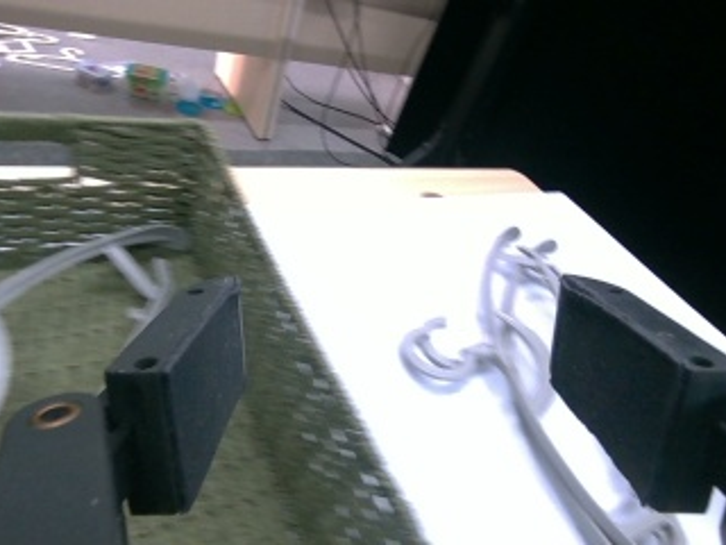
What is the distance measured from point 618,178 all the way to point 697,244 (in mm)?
245

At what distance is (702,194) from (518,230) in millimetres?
756

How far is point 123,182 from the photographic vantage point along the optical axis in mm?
370

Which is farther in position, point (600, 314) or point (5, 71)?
point (5, 71)

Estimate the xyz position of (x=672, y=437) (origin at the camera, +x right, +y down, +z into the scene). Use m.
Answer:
(0.046, 0.024, 0.073)

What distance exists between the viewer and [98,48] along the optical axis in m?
1.980

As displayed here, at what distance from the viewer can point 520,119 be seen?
1473 millimetres

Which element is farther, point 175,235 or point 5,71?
point 5,71

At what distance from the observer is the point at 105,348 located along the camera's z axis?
13.20 inches

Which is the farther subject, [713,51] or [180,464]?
[713,51]

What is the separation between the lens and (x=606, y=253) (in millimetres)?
698

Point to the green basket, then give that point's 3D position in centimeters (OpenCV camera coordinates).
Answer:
(51, 214), at (-23.0, -4.3, 35.9)

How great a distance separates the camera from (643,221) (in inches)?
47.61

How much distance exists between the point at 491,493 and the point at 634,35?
1224 millimetres

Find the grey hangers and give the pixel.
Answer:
(516, 341)

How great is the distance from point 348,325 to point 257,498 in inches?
7.00

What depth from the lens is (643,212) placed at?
1207 millimetres

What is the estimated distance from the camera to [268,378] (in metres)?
0.298

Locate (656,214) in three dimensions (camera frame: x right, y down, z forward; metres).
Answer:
(0.706, -0.139, 1.181)
